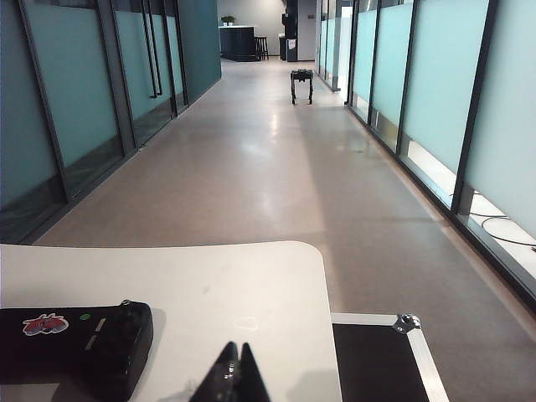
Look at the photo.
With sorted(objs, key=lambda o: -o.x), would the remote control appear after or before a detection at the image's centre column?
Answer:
after
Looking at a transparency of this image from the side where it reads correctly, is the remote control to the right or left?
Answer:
left
